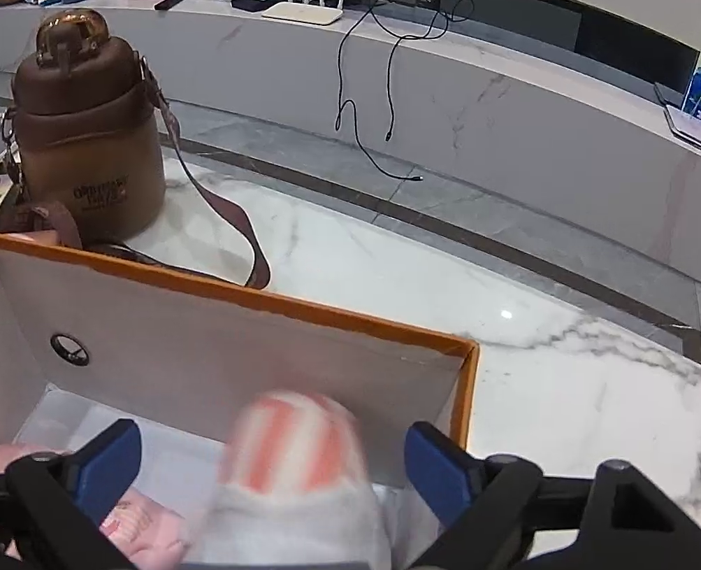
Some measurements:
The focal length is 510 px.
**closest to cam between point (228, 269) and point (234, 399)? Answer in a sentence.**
Between point (234, 399) and point (228, 269), the nearer to the camera turns out to be point (234, 399).

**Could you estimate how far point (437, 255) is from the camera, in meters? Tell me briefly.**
The range from the camera to point (437, 255) is 0.399 metres.

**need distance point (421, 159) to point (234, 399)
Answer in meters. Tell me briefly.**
The estimated distance from point (234, 399) to point (421, 159) is 1.145 metres.

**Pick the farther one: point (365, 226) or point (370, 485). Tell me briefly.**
For point (365, 226) versus point (370, 485), the deeper object is point (365, 226).

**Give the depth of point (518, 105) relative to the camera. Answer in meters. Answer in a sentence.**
The distance from the camera to point (518, 105) comes out to 1.099 metres.

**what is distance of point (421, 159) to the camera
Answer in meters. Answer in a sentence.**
From the viewpoint of this photo, point (421, 159) is 1.285 metres away.

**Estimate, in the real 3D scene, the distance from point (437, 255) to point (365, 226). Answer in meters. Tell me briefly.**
The distance separating point (437, 255) and point (365, 226) is roughly 0.062 metres.

